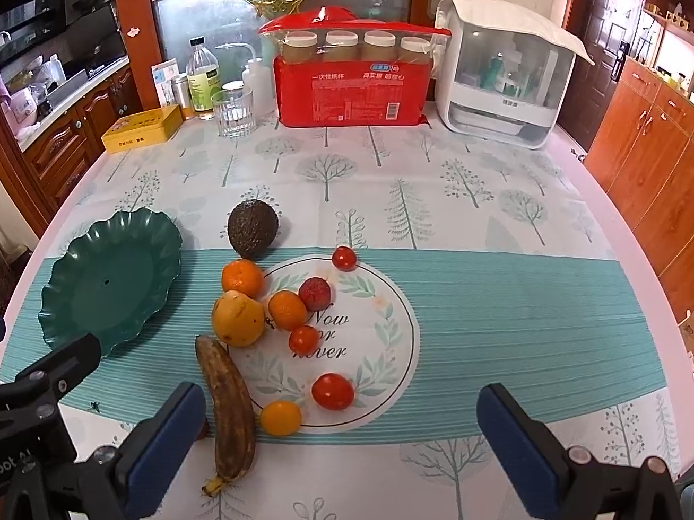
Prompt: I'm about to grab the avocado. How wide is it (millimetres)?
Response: About 64 millimetres, judging by the image.

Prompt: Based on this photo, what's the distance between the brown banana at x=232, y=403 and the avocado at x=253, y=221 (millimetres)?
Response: Around 198 millimetres.

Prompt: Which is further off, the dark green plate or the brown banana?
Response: My answer is the dark green plate.

